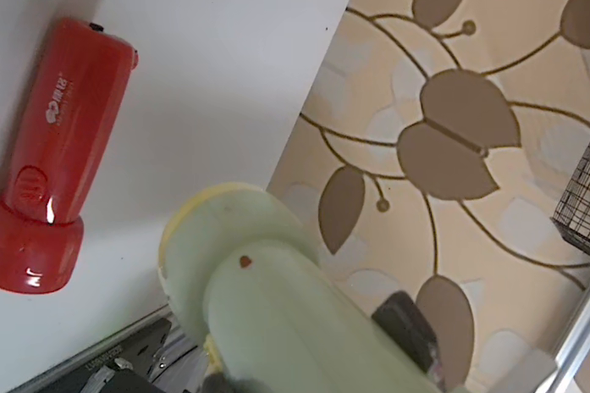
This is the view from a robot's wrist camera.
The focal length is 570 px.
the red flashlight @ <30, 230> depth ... 26.4 centimetres
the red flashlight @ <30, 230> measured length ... 12.0 centimetres
